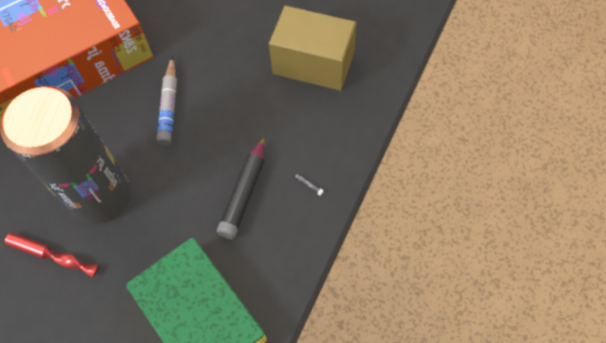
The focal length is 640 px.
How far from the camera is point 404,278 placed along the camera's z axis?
128.8 centimetres

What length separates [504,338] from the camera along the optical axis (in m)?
1.232

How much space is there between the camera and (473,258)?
1302 mm

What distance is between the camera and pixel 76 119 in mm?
421

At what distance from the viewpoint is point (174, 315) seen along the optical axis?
18.49 inches

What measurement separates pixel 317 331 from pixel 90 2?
852 millimetres

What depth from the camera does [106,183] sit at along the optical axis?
0.485 meters

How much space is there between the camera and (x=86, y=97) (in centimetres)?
58.3

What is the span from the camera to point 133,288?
47.9cm

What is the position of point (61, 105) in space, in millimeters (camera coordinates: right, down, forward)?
(-161, -44, 422)

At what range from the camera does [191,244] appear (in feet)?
1.618

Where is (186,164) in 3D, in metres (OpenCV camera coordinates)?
(-0.101, -0.006, 0.551)

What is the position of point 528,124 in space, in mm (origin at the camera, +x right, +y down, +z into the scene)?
(499, -103, 1430)
